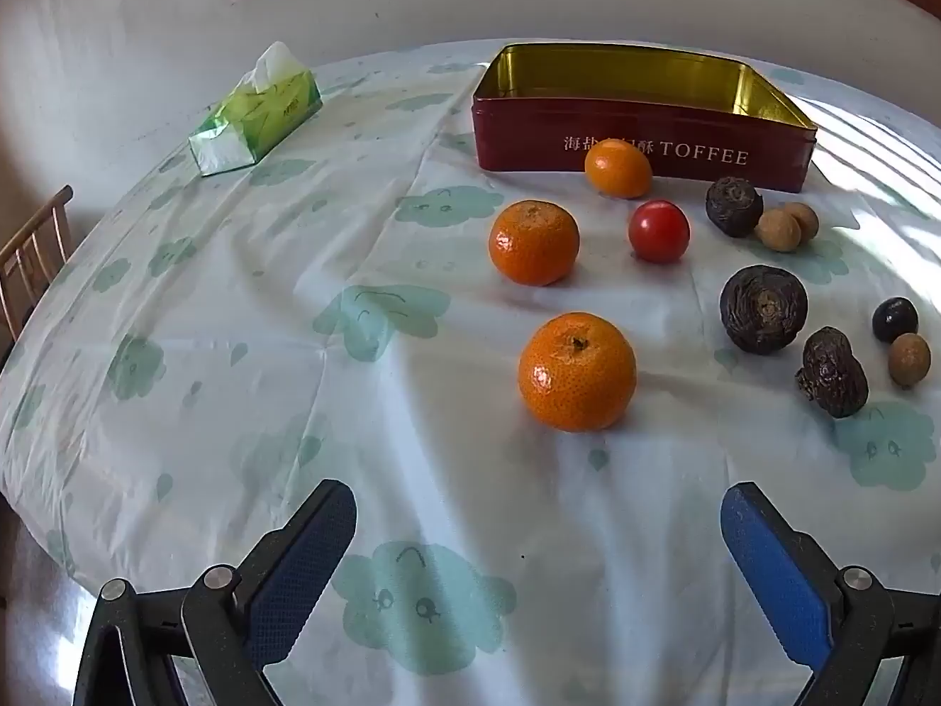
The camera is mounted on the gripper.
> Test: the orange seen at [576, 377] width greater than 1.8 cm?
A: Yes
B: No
A
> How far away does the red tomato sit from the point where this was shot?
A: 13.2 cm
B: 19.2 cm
B
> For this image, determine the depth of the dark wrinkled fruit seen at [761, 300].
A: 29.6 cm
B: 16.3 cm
B
